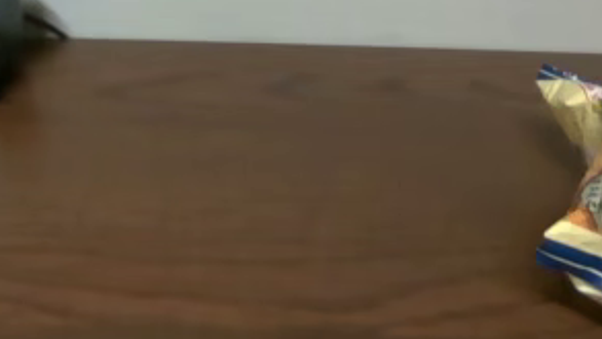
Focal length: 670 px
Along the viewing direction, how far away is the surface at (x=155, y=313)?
The surface at (x=155, y=313) sits about 32.8 centimeters away.

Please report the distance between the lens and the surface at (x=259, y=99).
Around 51.7 centimeters.

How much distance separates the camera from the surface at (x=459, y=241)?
Roughly 38.7 centimeters.

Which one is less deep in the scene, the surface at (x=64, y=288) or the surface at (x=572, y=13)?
The surface at (x=64, y=288) is the nearer one.

